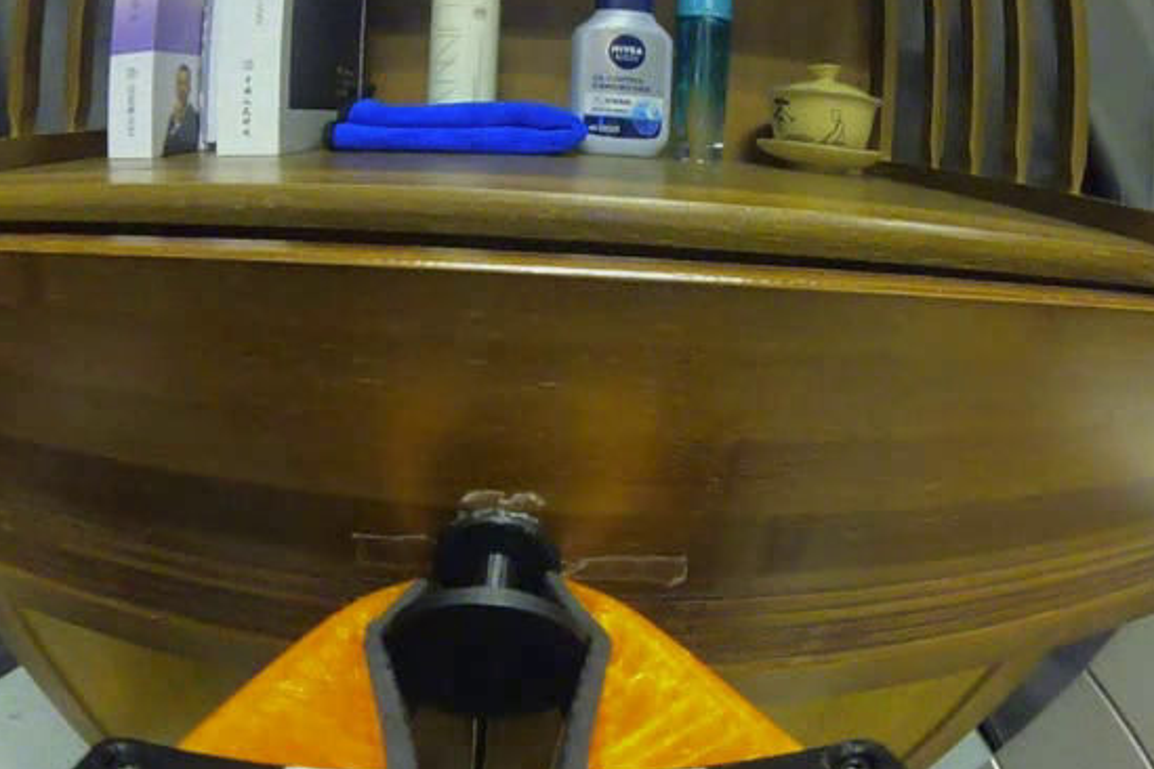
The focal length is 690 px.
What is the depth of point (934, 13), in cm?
35.2
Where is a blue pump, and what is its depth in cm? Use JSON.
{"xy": [621, 66], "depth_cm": 38.5}
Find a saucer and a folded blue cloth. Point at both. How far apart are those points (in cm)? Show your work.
Saucer: pixel (822, 156), depth ≈ 39.8 cm
Folded blue cloth: pixel (457, 127), depth ≈ 35.6 cm
Difference in the image plane ≈ 23.0 cm
Depth difference = 39.8 − 35.6 = 4.2 cm
Total distance = √(difference in the image plane² + depth difference²) = √(23.0² + 4.2²) = 23.4 cm
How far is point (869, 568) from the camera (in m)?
0.152
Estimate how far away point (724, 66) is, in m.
0.398
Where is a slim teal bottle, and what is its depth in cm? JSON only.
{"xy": [703, 66], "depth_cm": 39.5}
